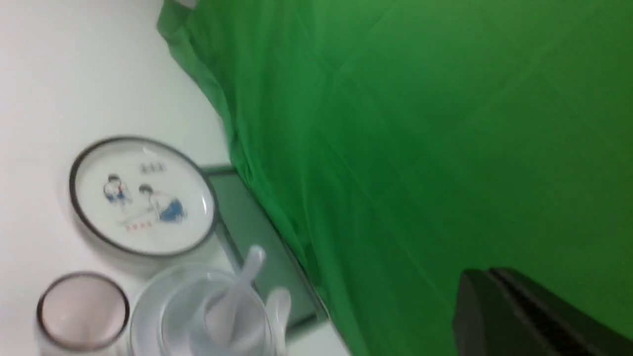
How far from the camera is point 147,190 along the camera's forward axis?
23.69 inches

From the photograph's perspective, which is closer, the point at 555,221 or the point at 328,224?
the point at 555,221

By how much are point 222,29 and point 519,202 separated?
1.796ft

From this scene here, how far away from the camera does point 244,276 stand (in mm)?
508

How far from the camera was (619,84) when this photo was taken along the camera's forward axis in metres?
0.42

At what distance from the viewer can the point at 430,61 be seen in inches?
21.22

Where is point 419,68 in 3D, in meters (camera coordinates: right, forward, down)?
(0.115, 0.550, -0.144)

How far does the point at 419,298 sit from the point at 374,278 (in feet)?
0.23

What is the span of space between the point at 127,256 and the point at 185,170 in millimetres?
155

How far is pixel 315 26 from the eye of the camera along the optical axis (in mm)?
639

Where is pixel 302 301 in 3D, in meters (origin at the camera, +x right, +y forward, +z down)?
(-0.035, 0.672, 0.173)

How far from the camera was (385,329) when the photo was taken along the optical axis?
0.64 metres

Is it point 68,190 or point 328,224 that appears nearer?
point 68,190

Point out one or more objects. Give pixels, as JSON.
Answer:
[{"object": "blurred spoon", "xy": [242, 287]}]

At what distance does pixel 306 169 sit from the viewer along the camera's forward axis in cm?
68.2

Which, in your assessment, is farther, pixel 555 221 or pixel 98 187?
pixel 98 187

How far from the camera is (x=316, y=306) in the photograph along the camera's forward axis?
0.69m

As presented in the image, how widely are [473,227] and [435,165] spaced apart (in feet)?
0.28
